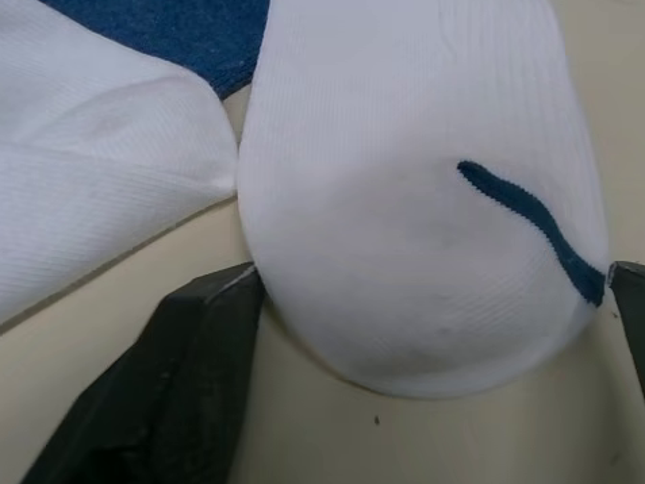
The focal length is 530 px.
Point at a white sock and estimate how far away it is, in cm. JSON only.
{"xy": [414, 92], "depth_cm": 12.1}
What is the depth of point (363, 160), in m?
0.108
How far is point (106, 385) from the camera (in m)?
0.063
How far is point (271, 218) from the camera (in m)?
0.101
